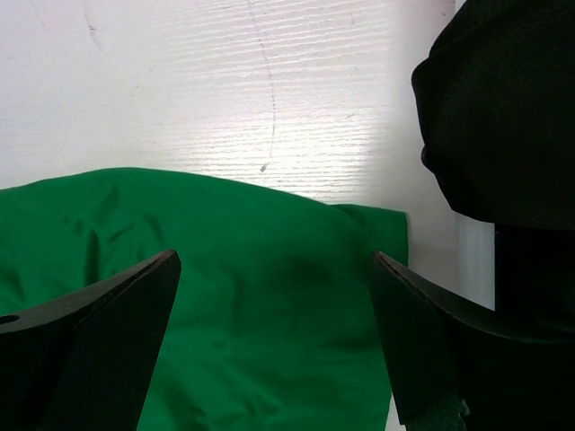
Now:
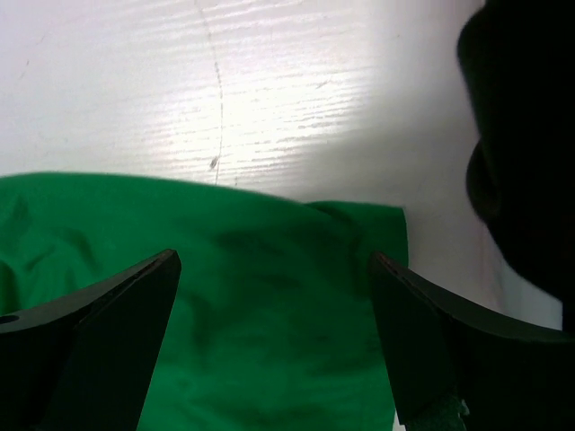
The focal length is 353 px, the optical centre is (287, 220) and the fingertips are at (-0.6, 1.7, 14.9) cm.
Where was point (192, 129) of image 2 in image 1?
[250, 142]
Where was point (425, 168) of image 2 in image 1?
[425, 183]
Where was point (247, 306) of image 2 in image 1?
[277, 284]
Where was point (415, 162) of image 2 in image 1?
[419, 179]
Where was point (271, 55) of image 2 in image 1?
[314, 92]
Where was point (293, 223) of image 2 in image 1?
[320, 220]
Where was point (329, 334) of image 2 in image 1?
[341, 314]
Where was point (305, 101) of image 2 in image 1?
[337, 127]
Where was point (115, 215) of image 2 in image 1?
[183, 203]
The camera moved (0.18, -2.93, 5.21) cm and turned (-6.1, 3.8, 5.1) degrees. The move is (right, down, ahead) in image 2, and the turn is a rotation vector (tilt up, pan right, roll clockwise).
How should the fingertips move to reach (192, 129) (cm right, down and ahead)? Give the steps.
In image 1: (250, 142)
Lens distortion: small
Without the rotation = (250, 142) rotated by (6.1, -3.8, -5.1) degrees = (216, 105)
Shift in x = 216 - 192 = 24 px
Pixels from centre = 216 - 287 = -71 px
Depth = (focal length * move right - pixels from centre * move ahead) / shift = (353 * 0.18 - (-71) * 5.21) / 24 = (63.54 - (-369.91)) / 24 = 433.45 / 24 = 18.1 cm
Right of the camera = (x - centre x) * depth / focal length = (192 - 287) * 18.1 / 353 = -4.9 cm
Down from the camera = (y - centre y) * depth / focal length = (129 - 220) * 18.1 / 353 = -4.7 cm
From the fingertips = (right, down, depth) - fingertips = (-4.9, -4.7, 18.1) - (-0.6, 1.7, 14.9) = (-4.3, -6.4, 3.2) cm
Is that point where the fingertips would close? no
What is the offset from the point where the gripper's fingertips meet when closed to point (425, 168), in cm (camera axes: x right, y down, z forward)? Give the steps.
In image 1: (425, 183)
Lens distortion: small
Without the rotation = (425, 183) rotated by (6.1, -3.8, -5.1) degrees = (396, 135)
Shift in y = 135 - 168 = -33 px
Pixels from centre = 135 - 220 = -85 px
Depth = (focal length * move down - pixels from centre * move ahead) / shift = (353 * (-2.93) - (-85) * 5.21) / (-33) = (-1034.29 - (-442.85)) / (-33) = -591.44 / (-33) = 17.9 cm
Right of the camera = (x - centre x) * depth / focal length = (425 - 287) * 17.9 / 353 = 7.0 cm
Down from the camera = (y - centre y) * depth / focal length = (168 - 220) * 17.9 / 353 = -2.6 cm
From the fingertips = (right, down, depth) - fingertips = (7.0, -2.6, 17.9) - (-0.6, 1.7, 14.9) = (7.6, -4.3, 3.0) cm
Is that point where the fingertips would close? no
